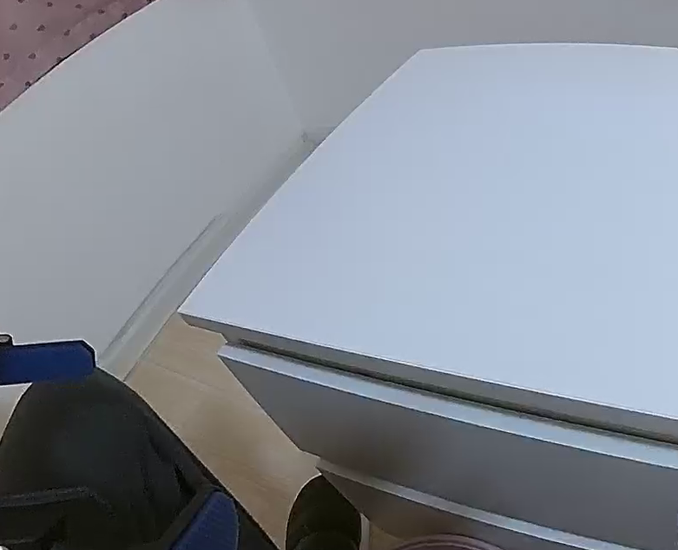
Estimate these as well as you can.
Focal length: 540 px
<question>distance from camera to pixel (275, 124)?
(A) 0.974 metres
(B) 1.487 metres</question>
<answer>(B)</answer>
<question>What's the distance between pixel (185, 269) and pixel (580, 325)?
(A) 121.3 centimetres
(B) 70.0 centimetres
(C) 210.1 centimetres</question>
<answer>(A)</answer>
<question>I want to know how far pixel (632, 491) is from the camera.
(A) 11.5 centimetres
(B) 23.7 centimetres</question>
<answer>(B)</answer>
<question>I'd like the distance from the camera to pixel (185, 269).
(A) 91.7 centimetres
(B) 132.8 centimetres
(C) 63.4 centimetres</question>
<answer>(B)</answer>
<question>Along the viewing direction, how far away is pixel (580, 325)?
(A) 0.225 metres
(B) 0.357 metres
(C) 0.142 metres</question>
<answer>(A)</answer>
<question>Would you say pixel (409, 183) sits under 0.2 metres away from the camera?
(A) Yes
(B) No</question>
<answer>(B)</answer>
